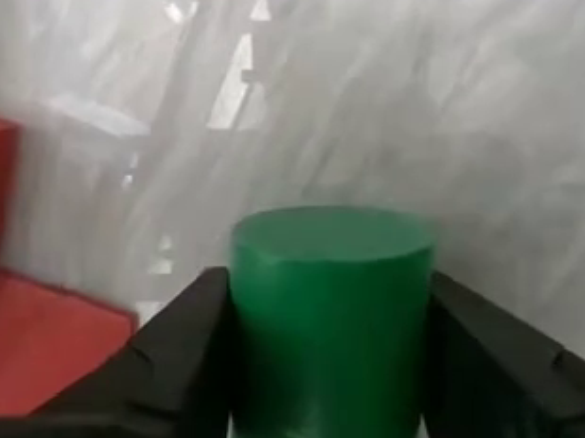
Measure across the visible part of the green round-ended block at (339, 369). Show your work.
True span ≈ 2.5 cm
Endpoints: (244, 369), (417, 369)
Span in the image = 417 − 244 = 173 px
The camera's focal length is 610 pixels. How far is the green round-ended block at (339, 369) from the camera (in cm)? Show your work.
Distance = focal length × true span / span in the image = 610 × 2.5 / 173 = 8.8 cm
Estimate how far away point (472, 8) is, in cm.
9.7
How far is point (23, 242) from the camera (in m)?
0.115
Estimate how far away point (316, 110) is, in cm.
10.3
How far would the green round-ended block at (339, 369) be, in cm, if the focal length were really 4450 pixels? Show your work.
Distance = focal length × true span / span in the image = 4450 × 2.5 / 173 = 64.3 cm
